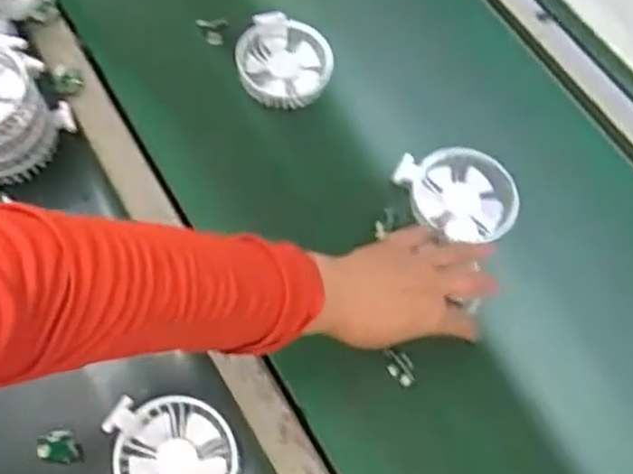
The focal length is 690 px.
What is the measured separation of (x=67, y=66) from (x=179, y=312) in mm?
402

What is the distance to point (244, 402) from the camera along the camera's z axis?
548 millimetres

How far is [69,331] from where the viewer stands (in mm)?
330

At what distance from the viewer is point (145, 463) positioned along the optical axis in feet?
1.711

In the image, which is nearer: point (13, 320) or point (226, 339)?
point (13, 320)

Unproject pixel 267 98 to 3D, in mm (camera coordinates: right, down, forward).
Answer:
(-47, -132, 656)

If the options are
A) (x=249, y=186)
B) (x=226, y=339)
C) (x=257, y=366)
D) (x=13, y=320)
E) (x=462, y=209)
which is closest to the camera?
(x=13, y=320)

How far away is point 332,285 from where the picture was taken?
1.594 feet

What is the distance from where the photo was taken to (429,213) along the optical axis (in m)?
0.638

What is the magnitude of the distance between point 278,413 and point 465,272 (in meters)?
0.183

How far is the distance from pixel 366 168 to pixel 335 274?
17.10 inches

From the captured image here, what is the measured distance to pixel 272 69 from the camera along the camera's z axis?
26.76 inches

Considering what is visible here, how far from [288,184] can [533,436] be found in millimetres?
400

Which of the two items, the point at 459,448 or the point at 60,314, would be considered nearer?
the point at 60,314

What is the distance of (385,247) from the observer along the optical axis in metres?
0.540

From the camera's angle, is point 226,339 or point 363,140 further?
point 363,140

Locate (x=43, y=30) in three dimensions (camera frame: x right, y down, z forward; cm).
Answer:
(-27.8, -21.2, 67.6)

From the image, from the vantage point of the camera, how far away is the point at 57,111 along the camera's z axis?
24.05 inches

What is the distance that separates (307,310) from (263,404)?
0.452ft

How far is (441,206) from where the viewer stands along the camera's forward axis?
643 millimetres

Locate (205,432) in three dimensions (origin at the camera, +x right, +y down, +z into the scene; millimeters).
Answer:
(-86, 151, 533)

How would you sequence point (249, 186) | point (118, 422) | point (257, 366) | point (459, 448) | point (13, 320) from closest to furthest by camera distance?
point (13, 320), point (118, 422), point (257, 366), point (459, 448), point (249, 186)

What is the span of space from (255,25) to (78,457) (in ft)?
1.382
